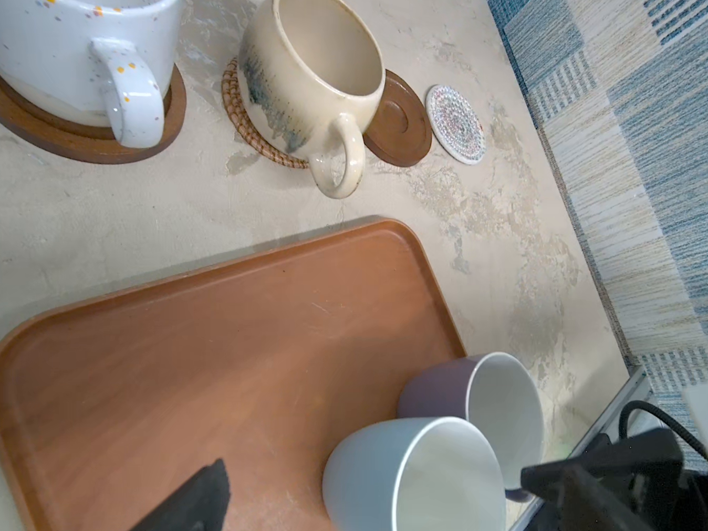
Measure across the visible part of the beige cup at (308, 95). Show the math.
Real span ≈ 11.0 cm
Endpoints: (267, 140), (369, 31)
Apparent span = √((369 − 267)² + (140 − 31)²) = 149 px
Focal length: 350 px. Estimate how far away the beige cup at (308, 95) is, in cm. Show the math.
Distance from the camera = focal length × real span ÷ apparent span = 350 × 11.0 ÷ 149 = 25.8 cm
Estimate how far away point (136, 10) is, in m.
0.16
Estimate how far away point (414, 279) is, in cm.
35.3
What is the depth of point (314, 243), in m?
0.29
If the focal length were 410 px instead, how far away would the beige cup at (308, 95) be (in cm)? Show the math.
Distance from the camera = focal length × real span ÷ apparent span = 410 × 11.0 ÷ 149 = 30.3 cm
